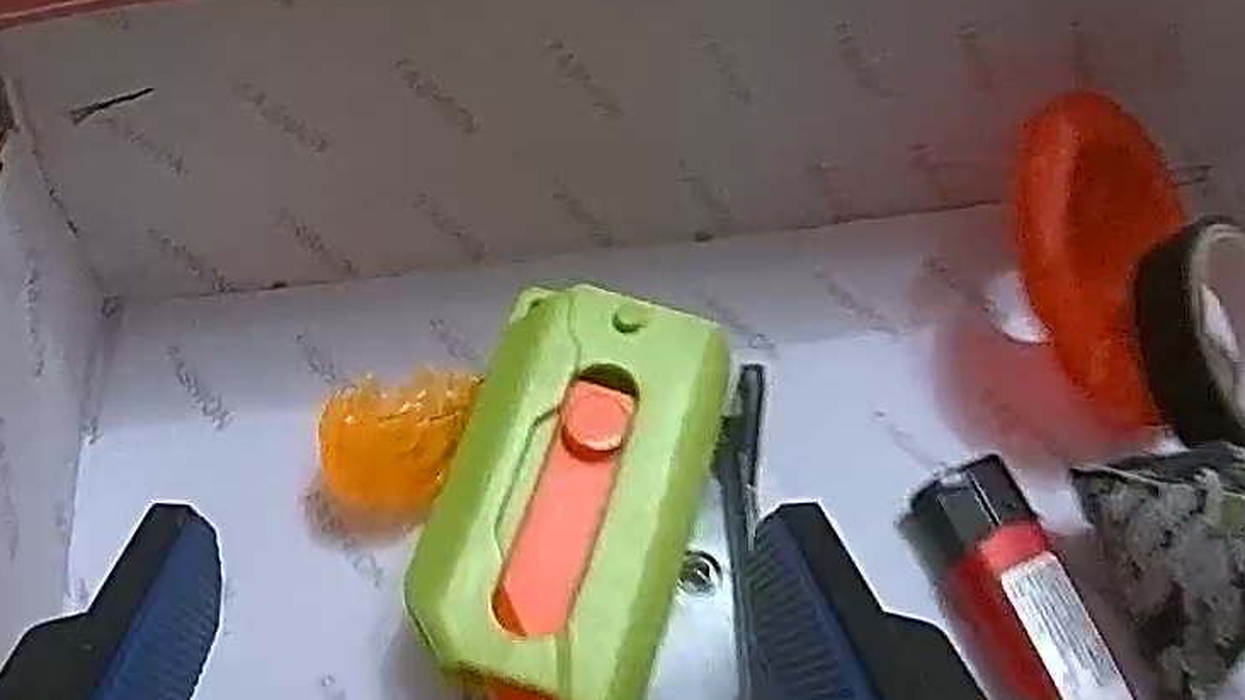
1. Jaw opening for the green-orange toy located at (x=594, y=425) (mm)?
About 38 millimetres, judging by the image.
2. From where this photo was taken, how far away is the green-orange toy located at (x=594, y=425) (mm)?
The depth is 159 millimetres.
